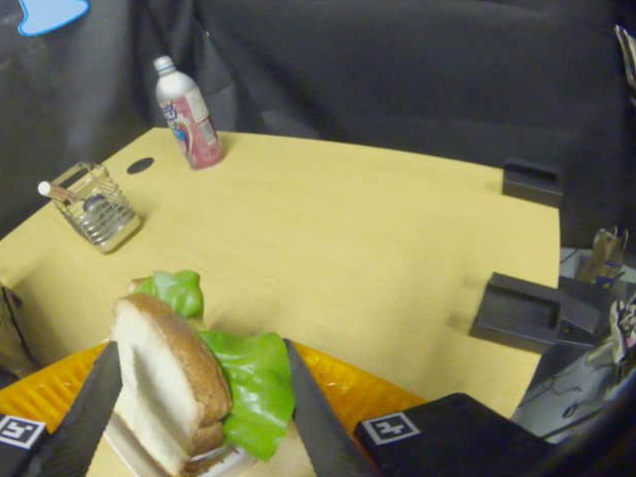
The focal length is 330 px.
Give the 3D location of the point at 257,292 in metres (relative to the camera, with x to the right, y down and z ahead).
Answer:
(-0.051, 0.054, 0.286)

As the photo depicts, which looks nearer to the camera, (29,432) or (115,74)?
(29,432)

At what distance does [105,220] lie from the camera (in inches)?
13.29

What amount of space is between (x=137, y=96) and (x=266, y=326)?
676mm

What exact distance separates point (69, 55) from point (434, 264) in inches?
29.22

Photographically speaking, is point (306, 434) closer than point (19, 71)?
Yes

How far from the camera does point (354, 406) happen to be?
0.323ft

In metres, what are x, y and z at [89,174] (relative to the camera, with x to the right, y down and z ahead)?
(-0.264, -0.086, 0.318)

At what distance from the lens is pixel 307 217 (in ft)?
1.156

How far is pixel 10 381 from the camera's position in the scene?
0.484 ft

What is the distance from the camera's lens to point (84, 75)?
48.1cm

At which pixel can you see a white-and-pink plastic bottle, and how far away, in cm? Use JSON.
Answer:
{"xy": [190, 113], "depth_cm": 41.3}

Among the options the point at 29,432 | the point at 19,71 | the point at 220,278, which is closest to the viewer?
the point at 29,432

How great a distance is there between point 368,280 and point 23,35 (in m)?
0.742

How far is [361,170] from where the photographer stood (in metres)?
0.403

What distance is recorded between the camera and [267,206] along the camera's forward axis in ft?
1.239

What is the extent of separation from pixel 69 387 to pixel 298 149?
1.457ft

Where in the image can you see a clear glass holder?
(97, 205)

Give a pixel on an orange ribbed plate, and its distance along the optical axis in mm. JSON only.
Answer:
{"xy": [55, 391], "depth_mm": 75}

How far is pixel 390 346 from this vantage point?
233 mm

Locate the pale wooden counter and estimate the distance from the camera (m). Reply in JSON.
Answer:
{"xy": [362, 244], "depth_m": 0.313}
